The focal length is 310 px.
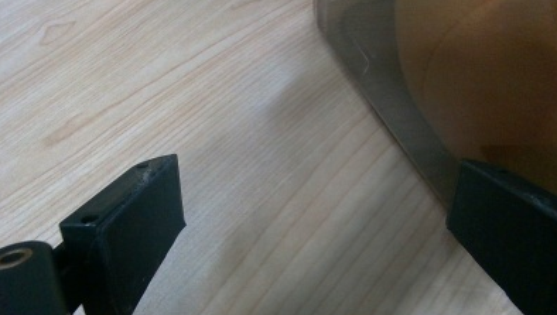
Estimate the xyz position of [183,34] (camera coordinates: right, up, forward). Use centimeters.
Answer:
(-5.2, 6.7, 16.9)

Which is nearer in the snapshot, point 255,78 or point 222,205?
point 222,205

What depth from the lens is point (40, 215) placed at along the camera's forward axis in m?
0.130

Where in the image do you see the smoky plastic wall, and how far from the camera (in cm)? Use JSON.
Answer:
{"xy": [383, 84], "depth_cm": 14.6}

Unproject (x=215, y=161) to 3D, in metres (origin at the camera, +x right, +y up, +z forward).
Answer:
(-0.028, -0.002, 0.139)

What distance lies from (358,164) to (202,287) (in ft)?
0.273

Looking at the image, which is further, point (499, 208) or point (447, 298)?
point (447, 298)

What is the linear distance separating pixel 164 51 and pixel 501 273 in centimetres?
17.0

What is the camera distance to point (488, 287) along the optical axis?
4.61 inches

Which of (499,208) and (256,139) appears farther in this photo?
(256,139)

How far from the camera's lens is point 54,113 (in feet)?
0.490

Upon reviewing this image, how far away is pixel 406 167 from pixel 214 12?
0.134m

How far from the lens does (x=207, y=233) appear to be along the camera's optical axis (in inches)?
4.98

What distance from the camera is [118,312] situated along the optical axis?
2.62 inches

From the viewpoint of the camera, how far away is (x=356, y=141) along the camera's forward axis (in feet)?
0.467

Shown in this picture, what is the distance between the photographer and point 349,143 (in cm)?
14.2

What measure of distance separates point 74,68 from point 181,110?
0.064m

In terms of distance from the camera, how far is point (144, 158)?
14.0 cm
